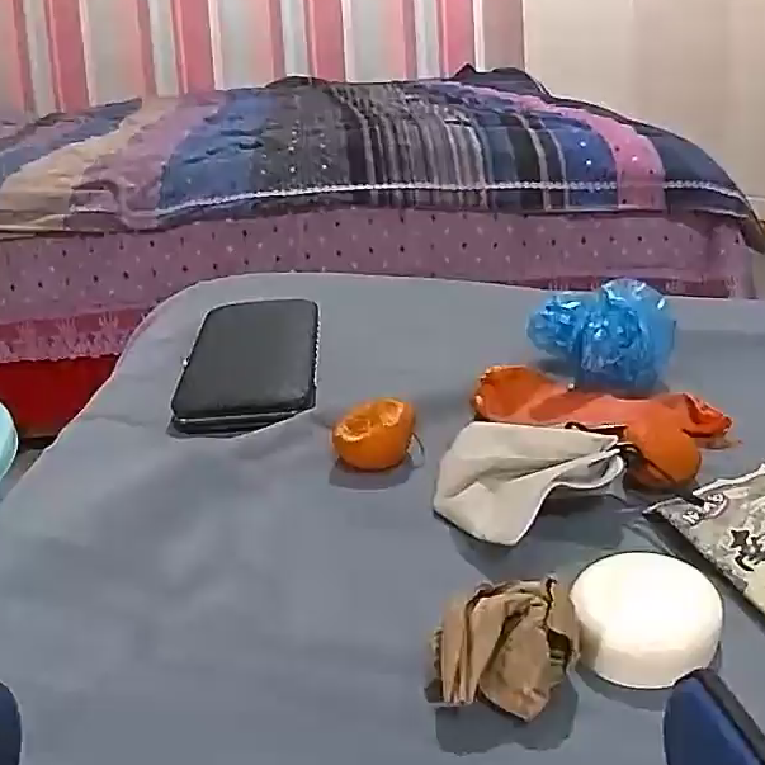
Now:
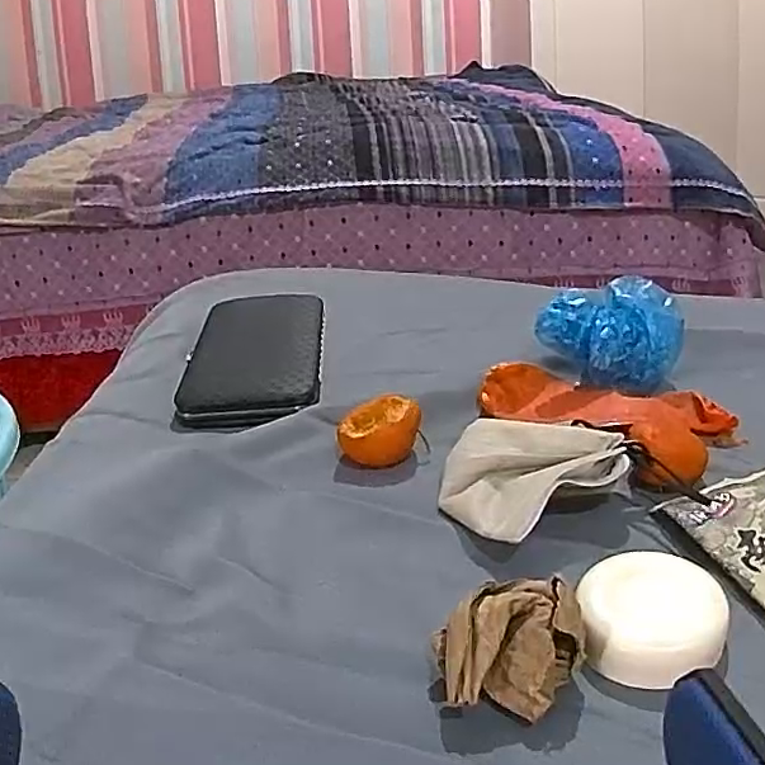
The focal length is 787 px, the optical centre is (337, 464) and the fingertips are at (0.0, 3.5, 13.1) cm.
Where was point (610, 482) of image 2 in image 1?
[604, 484]
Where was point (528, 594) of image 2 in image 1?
[522, 595]
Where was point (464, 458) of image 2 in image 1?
[459, 460]
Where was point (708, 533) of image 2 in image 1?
[701, 533]
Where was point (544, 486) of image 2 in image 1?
[539, 488]
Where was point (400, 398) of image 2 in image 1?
[395, 402]
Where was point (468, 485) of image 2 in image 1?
[463, 487]
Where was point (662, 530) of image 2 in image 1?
[656, 531]
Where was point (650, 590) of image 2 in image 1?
[644, 590]
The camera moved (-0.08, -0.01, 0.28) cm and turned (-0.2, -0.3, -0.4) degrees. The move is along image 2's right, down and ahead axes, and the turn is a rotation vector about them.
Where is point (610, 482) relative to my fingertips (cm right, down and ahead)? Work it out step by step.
Match in image 1: (604, 484)
Lens distortion: small
Without the rotation = (604, 484) rotated by (0.2, 0.3, 0.4) degrees = (608, 483)
Disparity in x = 608 − 610 = -2 px, too small to triangulate
Depth by eye ≈ 32.0 cm
Right of the camera ≈ 11.6 cm
Down from the camera ≈ 0.8 cm
From the fingertips = (right, down, depth) − fingertips = (11.6, 0.8, 32.0) − (0.0, 3.5, 13.1) = (11.6, -2.7, 18.9) cm
Between the fingers? no
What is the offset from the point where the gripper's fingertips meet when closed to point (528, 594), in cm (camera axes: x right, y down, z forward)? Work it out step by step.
Match in image 1: (522, 595)
Lens distortion: small
Without the rotation = (522, 595) rotated by (0.2, 0.3, 0.4) degrees = (525, 594)
Disparity in x = 525 − 528 = -3 px, too small to triangulate
Depth by eye ≈ 24.5 cm
Right of the camera ≈ 6.1 cm
Down from the camera ≈ 4.2 cm
From the fingertips = (right, down, depth) − fingertips = (6.1, 4.2, 24.5) − (0.0, 3.5, 13.1) = (6.1, 0.7, 11.4) cm
Between the fingers? no
